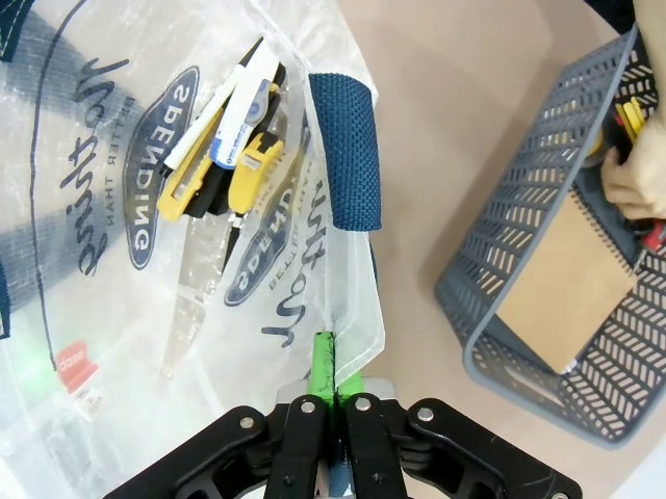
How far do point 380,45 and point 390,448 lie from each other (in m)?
0.286

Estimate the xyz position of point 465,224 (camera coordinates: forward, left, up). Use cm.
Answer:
(30.0, -11.0, 2.8)

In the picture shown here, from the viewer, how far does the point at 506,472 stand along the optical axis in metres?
0.072

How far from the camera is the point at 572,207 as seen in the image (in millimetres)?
273

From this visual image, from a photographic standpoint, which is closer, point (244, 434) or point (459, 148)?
point (244, 434)

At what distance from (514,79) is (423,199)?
0.136m

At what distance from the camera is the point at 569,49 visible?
0.257 meters

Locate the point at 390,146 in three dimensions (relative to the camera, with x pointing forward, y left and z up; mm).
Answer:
(286, -45, 88)

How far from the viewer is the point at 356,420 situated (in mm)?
93

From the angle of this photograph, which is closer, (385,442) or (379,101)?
(385,442)

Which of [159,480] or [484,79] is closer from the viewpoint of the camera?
[159,480]

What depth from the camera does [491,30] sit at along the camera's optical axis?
260mm

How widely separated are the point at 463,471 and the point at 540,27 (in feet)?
1.147

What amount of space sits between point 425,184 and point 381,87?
0.086m

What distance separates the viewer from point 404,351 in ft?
1.059

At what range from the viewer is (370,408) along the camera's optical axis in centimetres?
9.8

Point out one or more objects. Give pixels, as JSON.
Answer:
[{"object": "flat brown box", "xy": [567, 286]}]

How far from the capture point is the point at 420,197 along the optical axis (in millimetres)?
295
